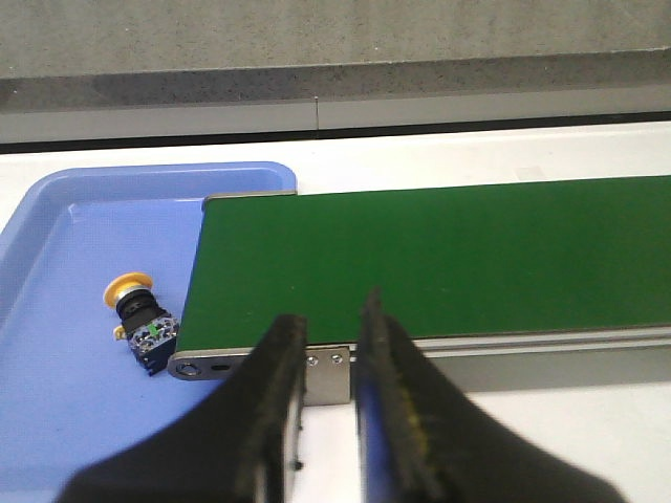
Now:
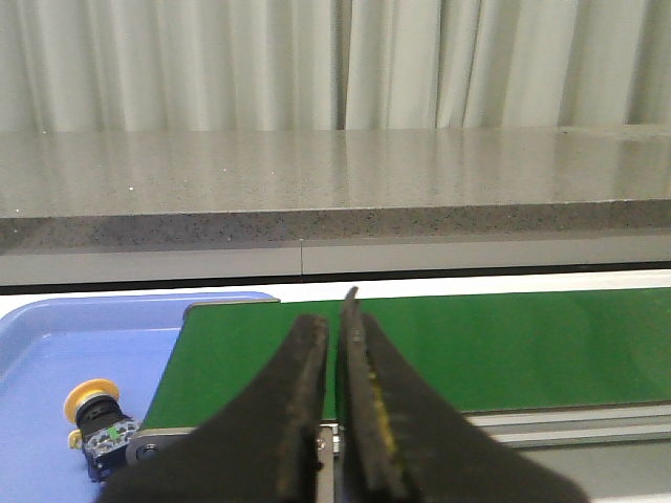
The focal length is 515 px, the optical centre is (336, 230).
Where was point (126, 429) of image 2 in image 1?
[163, 325]
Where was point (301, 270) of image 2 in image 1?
[317, 126]
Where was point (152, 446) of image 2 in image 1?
[189, 364]
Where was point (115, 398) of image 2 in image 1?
[151, 290]
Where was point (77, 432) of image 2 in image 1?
[120, 328]
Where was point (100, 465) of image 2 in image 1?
[146, 359]
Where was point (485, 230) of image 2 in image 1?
[518, 82]
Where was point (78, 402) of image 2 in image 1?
[116, 295]
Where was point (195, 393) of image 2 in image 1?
[223, 306]
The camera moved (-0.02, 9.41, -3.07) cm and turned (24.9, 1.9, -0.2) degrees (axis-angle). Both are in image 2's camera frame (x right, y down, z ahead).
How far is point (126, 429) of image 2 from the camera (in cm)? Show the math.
Match in image 1: (163, 325)
Lens distortion: small
Without the rotation = (163, 325) rotated by (-24.9, -1.9, 0.2) degrees = (104, 598)
Parallax in y = 598 - 429 = 169 px
Pixels from centre = 598 - 230 = 368 px
Depth = (focal length * move down - pixels from centre * move ahead) / parallax = (515 * 9.41 - 368 * (-3.07)) / 169 = (4846.15 - (-1129.76)) / 169 = 5975.91 / 169 = 35.4 cm
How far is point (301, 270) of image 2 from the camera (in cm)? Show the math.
Match in image 1: (317, 126)
Lens distortion: small
Without the rotation = (317, 126) rotated by (-24.9, -1.9, 0.2) degrees = (299, 353)
Parallax in y = 353 - 270 = 83 px
Pixels from centre = 353 - 230 = 123 px
Depth = (focal length * move down - pixels from centre * move ahead) / parallax = (515 * 9.41 - 123 * (-3.07)) / 83 = (4846.15 - (-377.61)) / 83 = 5223.76 / 83 = 62.9 cm
